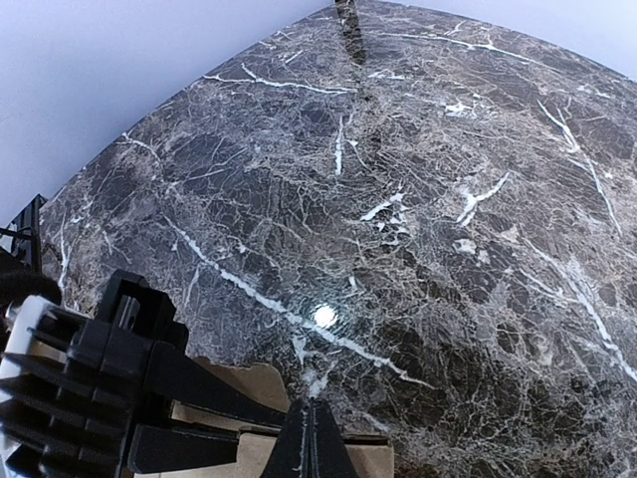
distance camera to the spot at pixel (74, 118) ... 439 mm
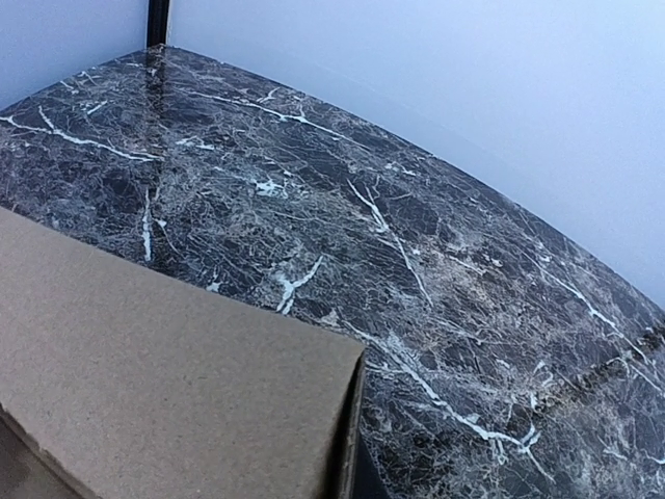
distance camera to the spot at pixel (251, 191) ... 337 mm
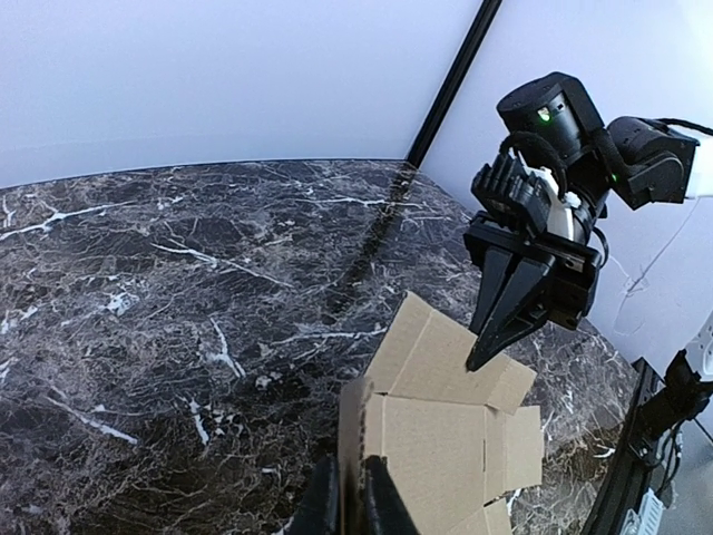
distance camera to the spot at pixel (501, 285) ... 236 mm
